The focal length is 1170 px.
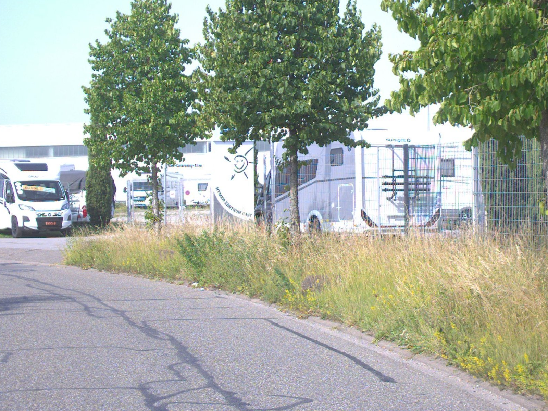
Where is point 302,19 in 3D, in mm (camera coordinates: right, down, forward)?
(412, -2695, 17106)

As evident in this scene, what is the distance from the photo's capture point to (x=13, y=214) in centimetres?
4323

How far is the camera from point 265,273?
1631 centimetres

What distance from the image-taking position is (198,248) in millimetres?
19076

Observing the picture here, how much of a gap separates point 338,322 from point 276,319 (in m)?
0.76

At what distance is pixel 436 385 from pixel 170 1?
16.9 m

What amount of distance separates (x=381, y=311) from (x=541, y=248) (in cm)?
188

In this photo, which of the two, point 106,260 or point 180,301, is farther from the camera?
point 106,260

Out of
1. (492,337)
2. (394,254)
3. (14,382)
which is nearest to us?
(14,382)

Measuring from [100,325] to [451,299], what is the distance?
395 cm

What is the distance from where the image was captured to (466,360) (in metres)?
9.21

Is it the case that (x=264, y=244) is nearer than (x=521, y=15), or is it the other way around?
(x=521, y=15)

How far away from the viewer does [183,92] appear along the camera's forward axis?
2377 centimetres

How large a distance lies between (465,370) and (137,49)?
1621cm

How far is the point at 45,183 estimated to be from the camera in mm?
42716

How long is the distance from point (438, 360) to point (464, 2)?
10.1 ft

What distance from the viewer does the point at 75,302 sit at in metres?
15.2

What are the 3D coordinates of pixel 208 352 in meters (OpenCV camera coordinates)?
(-0.59, 1.32, 10.58)

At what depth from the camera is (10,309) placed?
14.5 m

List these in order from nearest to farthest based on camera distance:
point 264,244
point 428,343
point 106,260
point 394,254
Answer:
point 428,343 → point 394,254 → point 264,244 → point 106,260

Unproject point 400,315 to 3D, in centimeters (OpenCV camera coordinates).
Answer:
(126, 108, 1160)

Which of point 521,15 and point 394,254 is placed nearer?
point 521,15

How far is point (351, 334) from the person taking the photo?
11961 mm
